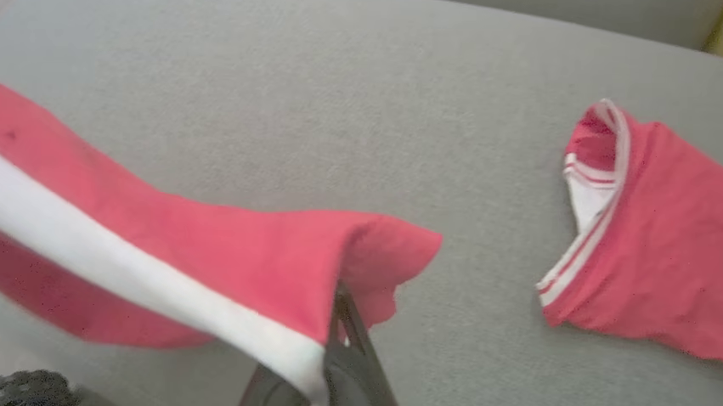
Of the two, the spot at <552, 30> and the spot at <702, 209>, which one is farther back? spot at <552, 30>
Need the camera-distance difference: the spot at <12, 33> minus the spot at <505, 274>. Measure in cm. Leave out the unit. 23.4
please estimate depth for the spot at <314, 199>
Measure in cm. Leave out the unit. 38.9
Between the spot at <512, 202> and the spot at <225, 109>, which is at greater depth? spot at <225, 109>
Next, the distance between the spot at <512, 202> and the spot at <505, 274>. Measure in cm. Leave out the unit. 6.6
